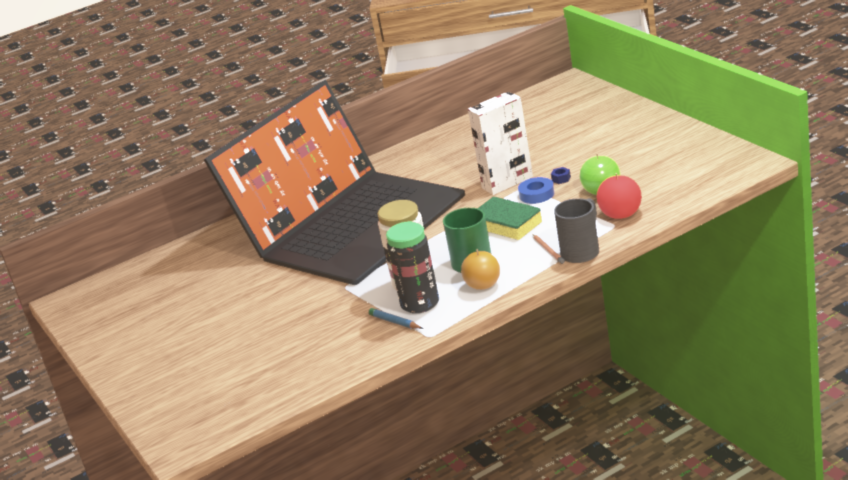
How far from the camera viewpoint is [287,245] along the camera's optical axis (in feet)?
8.091

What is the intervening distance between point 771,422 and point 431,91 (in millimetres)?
979

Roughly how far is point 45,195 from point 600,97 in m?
2.563

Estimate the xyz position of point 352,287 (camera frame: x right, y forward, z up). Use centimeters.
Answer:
(-12.1, 232.7, -8.1)

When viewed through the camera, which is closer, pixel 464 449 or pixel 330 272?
pixel 330 272

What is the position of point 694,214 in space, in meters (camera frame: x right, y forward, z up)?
(0.461, 2.338, 0.043)

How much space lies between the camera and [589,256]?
2.262m

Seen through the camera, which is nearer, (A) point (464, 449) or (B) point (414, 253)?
(B) point (414, 253)

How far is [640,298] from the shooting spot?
121.92 inches

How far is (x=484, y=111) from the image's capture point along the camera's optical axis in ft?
8.025

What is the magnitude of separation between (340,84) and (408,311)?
9.811 ft

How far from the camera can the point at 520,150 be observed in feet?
8.251

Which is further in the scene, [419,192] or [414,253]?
[419,192]

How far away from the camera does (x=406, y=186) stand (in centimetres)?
258.2

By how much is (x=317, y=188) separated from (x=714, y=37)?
2.697 metres

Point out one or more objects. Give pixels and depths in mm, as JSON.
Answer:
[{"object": "laptop", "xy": [316, 190], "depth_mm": 2554}]

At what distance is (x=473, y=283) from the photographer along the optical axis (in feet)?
7.289

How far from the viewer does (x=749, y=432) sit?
2925mm
